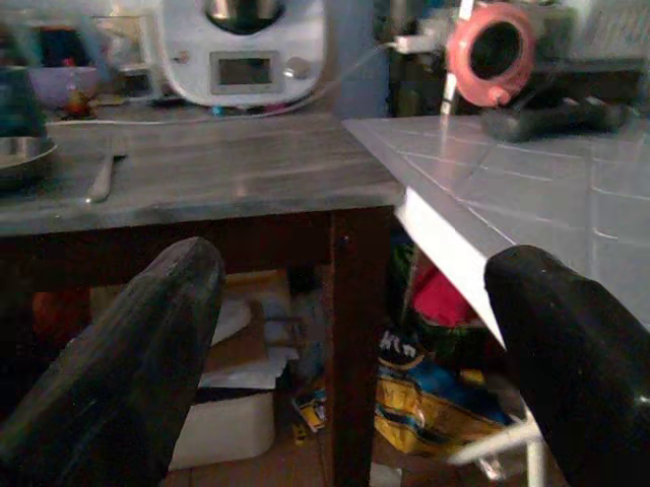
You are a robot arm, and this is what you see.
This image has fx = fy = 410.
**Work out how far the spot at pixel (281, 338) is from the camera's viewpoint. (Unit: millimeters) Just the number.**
884

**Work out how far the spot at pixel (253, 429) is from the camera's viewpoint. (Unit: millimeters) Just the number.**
837

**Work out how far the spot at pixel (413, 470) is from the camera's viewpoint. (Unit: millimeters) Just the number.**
883

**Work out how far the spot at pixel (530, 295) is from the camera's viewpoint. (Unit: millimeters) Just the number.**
81

